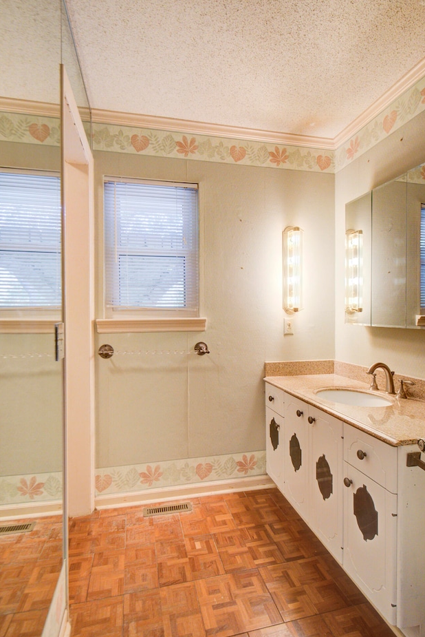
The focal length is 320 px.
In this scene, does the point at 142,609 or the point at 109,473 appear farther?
the point at 109,473

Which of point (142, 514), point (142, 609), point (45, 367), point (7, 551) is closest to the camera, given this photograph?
point (7, 551)

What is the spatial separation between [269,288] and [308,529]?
1.57 meters

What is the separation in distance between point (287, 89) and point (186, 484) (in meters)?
2.63

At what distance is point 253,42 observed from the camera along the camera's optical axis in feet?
5.15

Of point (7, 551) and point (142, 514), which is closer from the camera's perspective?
point (7, 551)

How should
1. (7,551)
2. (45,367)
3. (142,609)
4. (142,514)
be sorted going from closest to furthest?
1. (7,551)
2. (45,367)
3. (142,609)
4. (142,514)

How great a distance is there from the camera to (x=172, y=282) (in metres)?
2.27

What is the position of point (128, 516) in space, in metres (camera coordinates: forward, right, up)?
(2.09, -0.54, -1.27)

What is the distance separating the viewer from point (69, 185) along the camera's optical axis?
1.97 meters

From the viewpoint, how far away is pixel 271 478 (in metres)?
2.33

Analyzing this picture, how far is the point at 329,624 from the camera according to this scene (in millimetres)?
1358

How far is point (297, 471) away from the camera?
6.31 ft

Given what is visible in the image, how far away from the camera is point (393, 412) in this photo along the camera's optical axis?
1546 mm

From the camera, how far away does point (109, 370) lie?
7.15ft

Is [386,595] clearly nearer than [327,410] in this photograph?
Yes

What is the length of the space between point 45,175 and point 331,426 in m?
1.58

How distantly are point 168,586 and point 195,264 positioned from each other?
182cm

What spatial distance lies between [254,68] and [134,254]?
1.27m

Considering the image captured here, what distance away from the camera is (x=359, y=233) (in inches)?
85.7

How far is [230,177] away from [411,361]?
5.52 ft

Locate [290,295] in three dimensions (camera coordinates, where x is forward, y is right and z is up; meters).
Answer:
(2.42, 0.58, 0.17)

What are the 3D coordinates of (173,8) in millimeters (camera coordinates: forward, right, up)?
(1399, -169, 1343)
